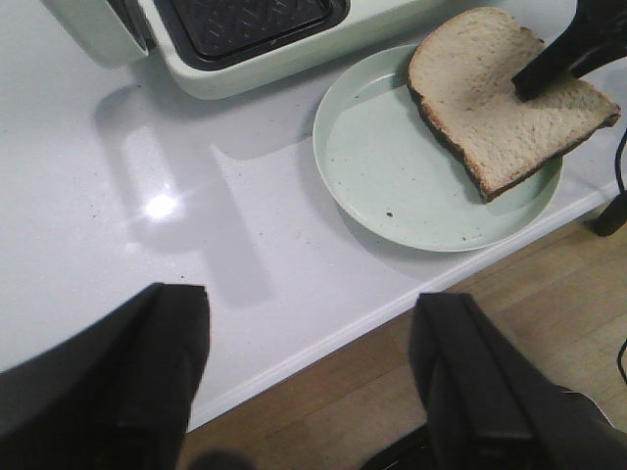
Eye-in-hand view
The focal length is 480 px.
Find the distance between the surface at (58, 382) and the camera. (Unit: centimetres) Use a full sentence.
Measured from the camera, the surface at (58, 382) is 7.2 cm away.
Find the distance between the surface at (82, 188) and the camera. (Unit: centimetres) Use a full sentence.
Measured from the camera, the surface at (82, 188) is 36.9 cm away.
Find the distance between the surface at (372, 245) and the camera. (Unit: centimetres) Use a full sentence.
Measured from the camera, the surface at (372, 245) is 34.7 cm away.
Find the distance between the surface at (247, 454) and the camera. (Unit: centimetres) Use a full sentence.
Measured from the camera, the surface at (247, 454) is 96.3 cm away.
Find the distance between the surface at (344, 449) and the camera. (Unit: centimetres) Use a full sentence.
Measured from the camera, the surface at (344, 449) is 96.2 cm away.
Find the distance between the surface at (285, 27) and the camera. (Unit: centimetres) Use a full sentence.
Measured from the camera, the surface at (285, 27) is 36.1 cm away.
